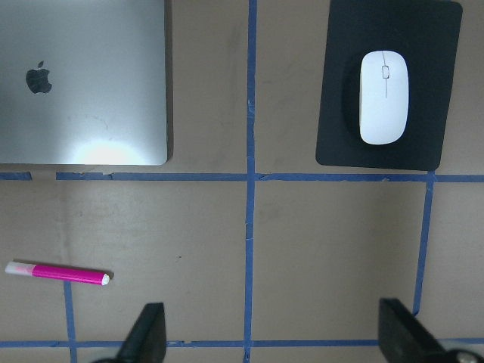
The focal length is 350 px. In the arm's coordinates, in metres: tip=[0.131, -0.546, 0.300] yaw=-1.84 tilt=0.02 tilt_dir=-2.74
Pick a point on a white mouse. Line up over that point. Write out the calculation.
White mouse: at (383, 76)
Going straight down, the gripper lands at: (250, 200)
Gap right in the picture: about 0.159 m
Gap up in the picture: about 0.152 m
Picture right, in the arm's axes = (cos(yaw), sin(yaw)) = (cos(-1.84), sin(-1.84)) = (-0.266, -0.964)
Picture up, in the arm's axes = (-sin(yaw), cos(yaw)) = (0.964, -0.266)
Move = gap right * picture right + gap up * picture up = 0.159 * (-0.266, -0.964) + 0.152 * (0.964, -0.266) = (0.104, -0.194) m
Goal = tip + move = (0.131, -0.546) + (0.104, -0.194) = (0.235, -0.740) m
Distance to move = sqrt(0.104^2 + (-0.194)^2) = 0.220 m
Lined up before the move (within 0.02 m)? 0.220 >= 0.02, so no
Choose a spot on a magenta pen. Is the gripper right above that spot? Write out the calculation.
Magenta pen: at (64, 274)
Going straight down, the gripper lands at: (250, 200)
Gap right in the picture: about -0.248 m
Gap up in the picture: about -0.093 m
Picture right, in the arm's axes = (cos(yaw), sin(yaw)) = (cos(-1.84), sin(-1.84)) = (-0.266, -0.964)
Picture up, in the arm's axes = (-sin(yaw), cos(yaw)) = (0.964, -0.266)
Move = gap right * picture right + gap up * picture up = -0.248 * (-0.266, -0.964) + (-0.093) * (0.964, -0.266) = (-0.024, 0.264) m
Goal = tip + move = (0.131, -0.546) + (-0.024, 0.264) = (0.107, -0.282) m
Distance to move = sqrt((-0.024)^2 + 0.264^2) = 0.265 m
Lined up (within 0.02 m)? 0.265 >= 0.02, so no
